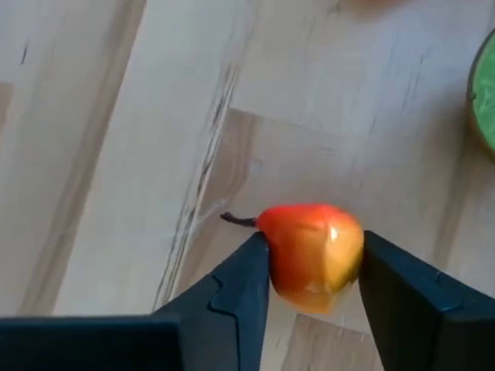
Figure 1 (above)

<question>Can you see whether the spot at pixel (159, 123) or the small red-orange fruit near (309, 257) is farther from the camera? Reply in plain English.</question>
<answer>Between the spot at pixel (159, 123) and the small red-orange fruit near (309, 257), the more distant from the lens is the spot at pixel (159, 123).</answer>
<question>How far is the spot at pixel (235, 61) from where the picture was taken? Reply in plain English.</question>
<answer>The spot at pixel (235, 61) has a depth from the camera of 12.3 cm.</answer>
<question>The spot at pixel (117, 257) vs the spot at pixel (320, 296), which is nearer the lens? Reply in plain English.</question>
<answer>The nearer to the camera, of the spot at pixel (117, 257) and the spot at pixel (320, 296), is the spot at pixel (320, 296).</answer>
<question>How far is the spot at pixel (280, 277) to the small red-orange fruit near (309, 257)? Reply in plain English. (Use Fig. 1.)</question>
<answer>The spot at pixel (280, 277) and the small red-orange fruit near (309, 257) are 1.1 cm apart.</answer>
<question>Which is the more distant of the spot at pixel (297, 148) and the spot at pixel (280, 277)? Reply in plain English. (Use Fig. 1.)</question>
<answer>Measured from the camera, the farther of the spot at pixel (297, 148) and the spot at pixel (280, 277) is the spot at pixel (297, 148).</answer>
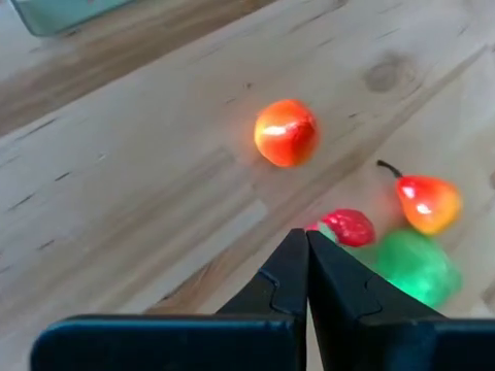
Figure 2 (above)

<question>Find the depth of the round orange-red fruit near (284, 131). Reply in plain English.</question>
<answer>From where the picture was taken, the round orange-red fruit near (284, 131) is about 14.3 cm away.</answer>
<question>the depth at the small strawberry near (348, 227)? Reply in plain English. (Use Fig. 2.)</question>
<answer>Looking through the camera, the small strawberry near (348, 227) is about 14.6 cm away.</answer>
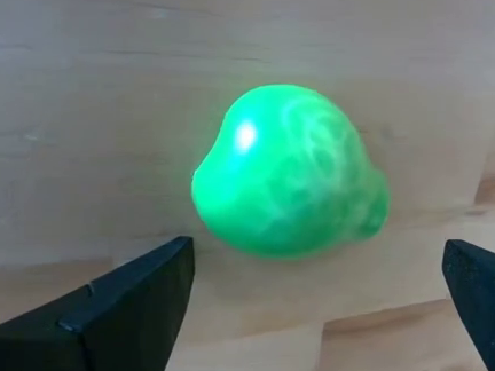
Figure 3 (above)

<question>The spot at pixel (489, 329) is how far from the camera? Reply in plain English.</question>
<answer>Looking through the camera, the spot at pixel (489, 329) is about 7.8 cm away.</answer>
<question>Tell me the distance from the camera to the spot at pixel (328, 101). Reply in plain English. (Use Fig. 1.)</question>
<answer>The camera is separated from the spot at pixel (328, 101) by 11.5 cm.</answer>
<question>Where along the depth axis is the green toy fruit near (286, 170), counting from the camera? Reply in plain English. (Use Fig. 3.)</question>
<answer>The picture puts the green toy fruit near (286, 170) at a depth of 8.0 cm.</answer>
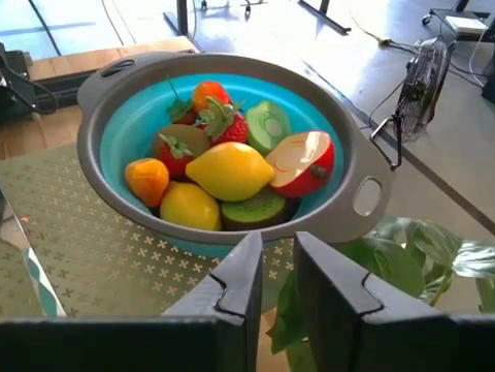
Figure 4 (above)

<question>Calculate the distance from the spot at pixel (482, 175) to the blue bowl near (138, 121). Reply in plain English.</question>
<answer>The real-world distance between the spot at pixel (482, 175) and the blue bowl near (138, 121) is approximately 213.1 cm.</answer>
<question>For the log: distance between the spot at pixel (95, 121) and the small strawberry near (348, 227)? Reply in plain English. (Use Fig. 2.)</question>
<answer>Straight-line distance, the spot at pixel (95, 121) to the small strawberry near (348, 227): 11.6 cm.</answer>
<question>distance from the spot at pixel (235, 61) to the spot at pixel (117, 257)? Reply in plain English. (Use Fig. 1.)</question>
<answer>As the crow flies, the spot at pixel (235, 61) to the spot at pixel (117, 257) is 8.4 cm.</answer>
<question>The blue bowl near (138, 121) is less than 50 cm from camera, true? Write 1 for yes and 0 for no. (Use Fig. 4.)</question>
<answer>1</answer>
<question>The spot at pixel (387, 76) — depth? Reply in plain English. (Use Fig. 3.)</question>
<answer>Along the camera's viewing axis, the spot at pixel (387, 76) is 10.0 cm out.</answer>
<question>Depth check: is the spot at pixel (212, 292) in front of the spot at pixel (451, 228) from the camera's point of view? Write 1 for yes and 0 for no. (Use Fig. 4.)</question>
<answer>1</answer>
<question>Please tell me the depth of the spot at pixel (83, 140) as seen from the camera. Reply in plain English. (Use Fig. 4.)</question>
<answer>The spot at pixel (83, 140) sits 21.8 cm from the camera.</answer>
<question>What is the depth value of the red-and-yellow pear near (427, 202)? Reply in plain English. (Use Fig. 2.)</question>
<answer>Seen from the camera, the red-and-yellow pear near (427, 202) lies at a depth of 16.8 cm.</answer>
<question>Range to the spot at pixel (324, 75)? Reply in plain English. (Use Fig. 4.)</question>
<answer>The estimated depth of the spot at pixel (324, 75) from the camera is 244.1 cm.</answer>
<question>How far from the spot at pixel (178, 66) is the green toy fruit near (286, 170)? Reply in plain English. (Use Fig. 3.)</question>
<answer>Measured in 3D, the distance from the green toy fruit near (286, 170) to the spot at pixel (178, 66) is 3.5 cm.</answer>
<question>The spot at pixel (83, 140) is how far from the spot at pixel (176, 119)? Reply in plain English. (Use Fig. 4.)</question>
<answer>The distance from the spot at pixel (176, 119) to the spot at pixel (83, 140) is 9.0 cm.</answer>
